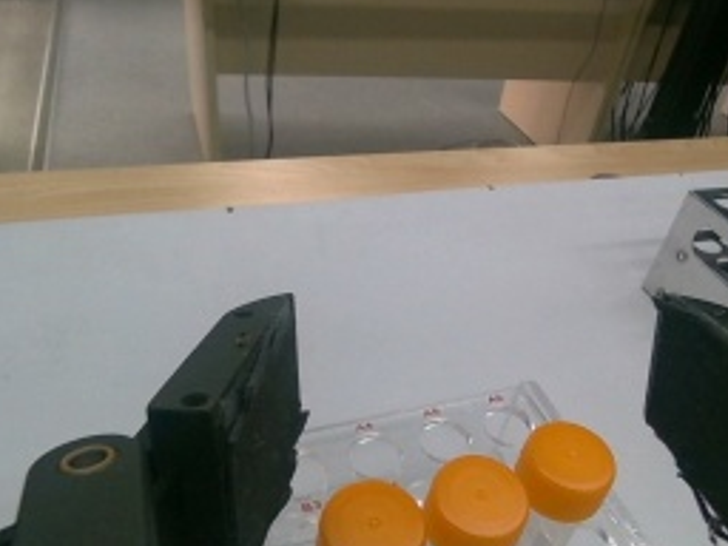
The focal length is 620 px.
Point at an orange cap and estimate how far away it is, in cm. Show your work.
Position in the image: (373, 521)
Opposite edges: (317, 541), (422, 541)
Span in pixels = 422 - 317 = 105 px
Physical span ≈ 2.0 cm
Depth = focal length · physical span / span in pixels = 620 · 2.0 / 105 = 11.8 cm
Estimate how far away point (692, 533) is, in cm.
27.1
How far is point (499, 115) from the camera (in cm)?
235.8
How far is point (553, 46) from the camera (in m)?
1.634
